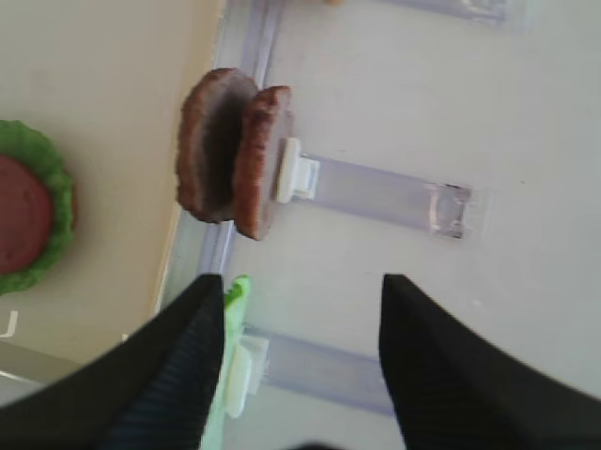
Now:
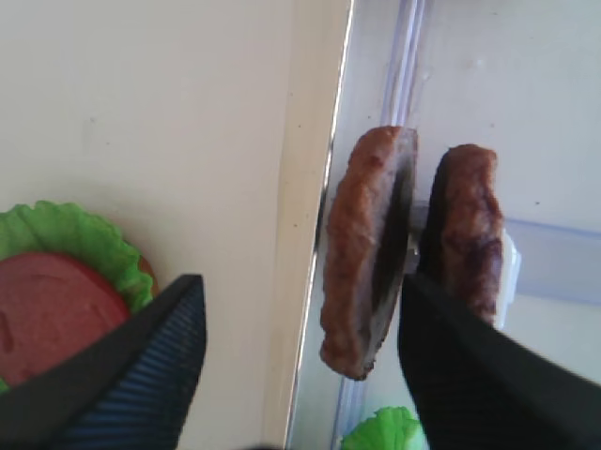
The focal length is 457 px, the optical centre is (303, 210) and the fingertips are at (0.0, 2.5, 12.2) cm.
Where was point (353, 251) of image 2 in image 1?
[192, 117]
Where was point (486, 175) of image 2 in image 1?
[275, 91]
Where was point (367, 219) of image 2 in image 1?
[202, 101]
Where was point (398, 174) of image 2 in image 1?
[229, 89]
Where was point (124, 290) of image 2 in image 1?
[50, 186]
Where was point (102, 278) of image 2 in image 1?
[35, 176]
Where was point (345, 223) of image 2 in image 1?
[190, 104]
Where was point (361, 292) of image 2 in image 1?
[195, 142]
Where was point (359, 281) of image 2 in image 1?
[194, 134]
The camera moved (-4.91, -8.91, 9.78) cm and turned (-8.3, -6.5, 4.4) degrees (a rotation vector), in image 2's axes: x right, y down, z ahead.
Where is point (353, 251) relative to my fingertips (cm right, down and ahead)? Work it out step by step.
Match in image 1: (192, 117)
Lens distortion: small
Without the rotation = (192, 117) rotated by (8.3, 6.5, -4.4) degrees = (233, 55)
Shift in y = 55 − 251 = -196 px
Pixels from centre = 55 − 210 = -155 px
Depth = (focal length × move down − pixels from centre × move ahead) ÷ shift = (457 × (-8.91) − (-155) × 9.78) ÷ (-196) = (-4071.87 − (-1515.9)) ÷ (-196) = -2555.97 ÷ (-196) = 13.0 cm
Right of the camera = (x − centre x) × depth ÷ focal length = (353 − 303) × 13.0 ÷ 457 = 1.4 cm
Down from the camera = (y − centre y) × depth ÷ focal length = (251 − 210) × 13.0 ÷ 457 = 1.2 cm
From the fingertips = (right, down, depth) − fingertips = (1.4, 1.2, 13.0) − (0.0, 2.5, 12.2) = (1.4, -1.3, 0.8) cm
Would closing now pinch that exact spot? maybe
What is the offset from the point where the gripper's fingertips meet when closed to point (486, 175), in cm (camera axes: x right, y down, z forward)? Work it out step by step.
Match in image 1: (275, 91)
Lens distortion: small
Without the rotation = (275, 91) rotated by (8.3, 6.5, -4.4) degrees = (315, 18)
Shift in x = 315 − 486 = -171 px
Pixels from centre = 315 − 303 = 12 px
Depth = (focal length × move right − pixels from centre × move ahead) ÷ shift = (457 × (-4.91) − 12 × 9.78) ÷ (-171) = (-2243.87 − 117.36) ÷ (-171) = -2361.23 ÷ (-171) = 13.8 cm
Right of the camera = (x − centre x) × depth ÷ focal length = (486 − 303) × 13.8 ÷ 457 = 5.5 cm
Down from the camera = (y − centre y) × depth ÷ focal length = (175 − 210) × 13.8 ÷ 457 = -1.1 cm
From the fingertips = (right, down, depth) − fingertips = (5.5, -1.1, 13.8) − (0.0, 2.5, 12.2) = (5.5, -3.6, 1.6) cm
Would closing now pinch that exact spot? no
